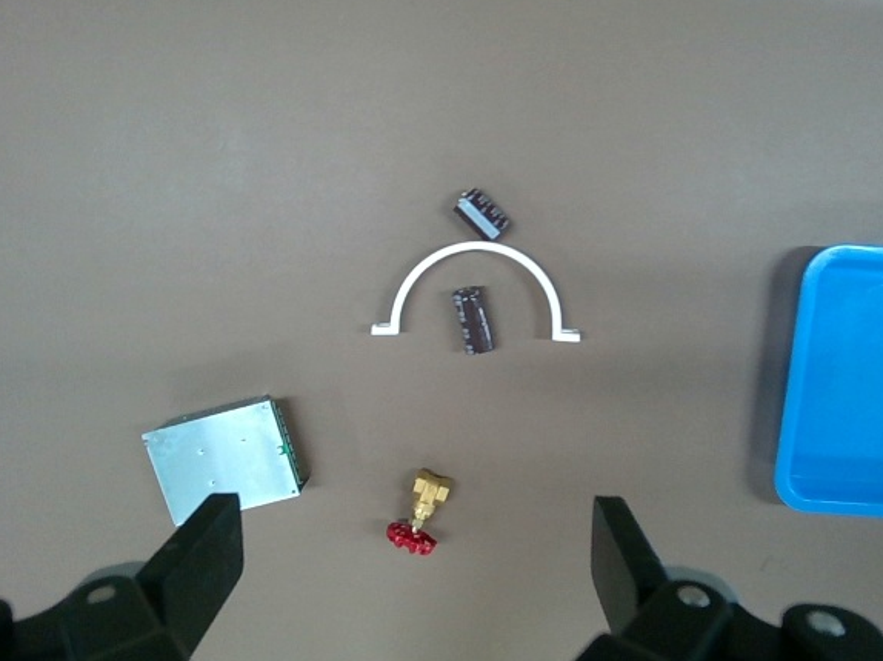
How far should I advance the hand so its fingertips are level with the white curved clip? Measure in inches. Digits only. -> 15.9
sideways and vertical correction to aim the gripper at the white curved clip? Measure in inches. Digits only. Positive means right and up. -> (-2.3, 0.1)
